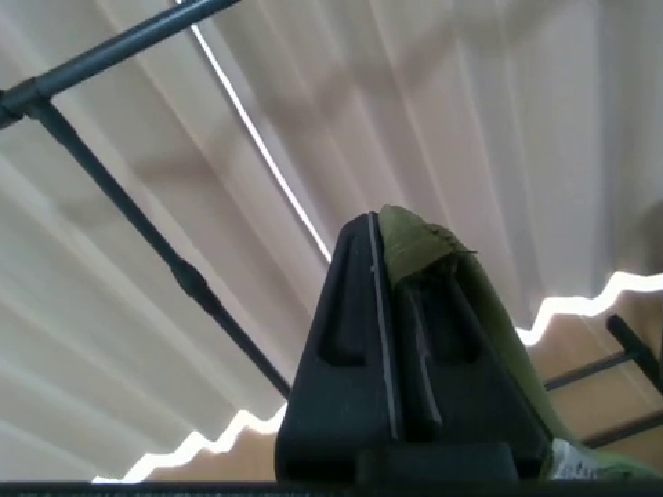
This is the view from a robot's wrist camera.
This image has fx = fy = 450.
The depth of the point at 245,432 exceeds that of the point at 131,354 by 23.1cm.
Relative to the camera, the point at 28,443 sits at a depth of 132.0cm.
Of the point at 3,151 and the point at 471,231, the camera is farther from the point at 471,231.
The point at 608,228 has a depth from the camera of 105.0cm.
